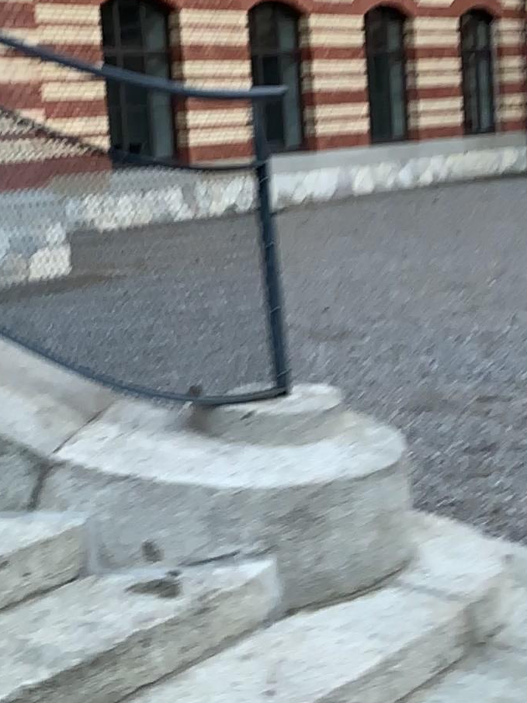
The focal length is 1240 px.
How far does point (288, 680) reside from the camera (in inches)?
110

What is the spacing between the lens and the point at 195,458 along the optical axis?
318cm

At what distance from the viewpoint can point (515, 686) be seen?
119 inches

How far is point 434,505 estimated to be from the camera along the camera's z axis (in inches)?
185

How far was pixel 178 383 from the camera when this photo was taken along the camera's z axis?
11.2ft

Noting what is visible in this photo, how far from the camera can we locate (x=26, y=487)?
10.2 feet

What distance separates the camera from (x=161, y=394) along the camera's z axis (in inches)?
136

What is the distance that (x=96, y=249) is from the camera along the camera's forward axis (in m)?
3.36

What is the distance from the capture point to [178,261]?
11.1 feet
